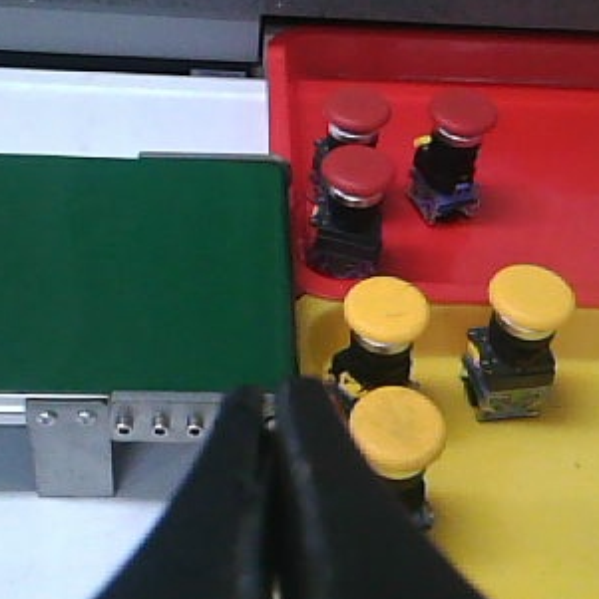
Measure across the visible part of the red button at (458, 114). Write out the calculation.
Real size ~ 3.5 cm
Edge pixels: (432, 114), (496, 114)
Apparent size = 496 - 432 = 64 px
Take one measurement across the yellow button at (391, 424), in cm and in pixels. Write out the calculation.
Real size ~ 3.6 cm
Edge pixels: (363, 396), (429, 462)
Apparent size = sqrt((429 - 363)**2 + (462 - 396)**2) = 93 px
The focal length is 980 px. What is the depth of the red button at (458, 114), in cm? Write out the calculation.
Depth = focal length * real size / apparent size = 980 * 3.5 / 64 = 53.6 cm
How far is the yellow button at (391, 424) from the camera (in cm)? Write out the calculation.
Depth = focal length * real size / apparent size = 980 * 3.6 / 93 = 37.9 cm
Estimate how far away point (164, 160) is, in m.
0.502
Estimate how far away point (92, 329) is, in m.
0.416
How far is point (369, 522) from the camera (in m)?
0.082
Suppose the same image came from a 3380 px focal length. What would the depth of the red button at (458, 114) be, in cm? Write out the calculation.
Depth = focal length * real size / apparent size = 3380 * 3.5 / 64 = 184.8 cm
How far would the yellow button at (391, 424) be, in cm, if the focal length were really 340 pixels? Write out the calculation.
Depth = focal length * real size / apparent size = 340 * 3.6 / 93 = 13.2 cm
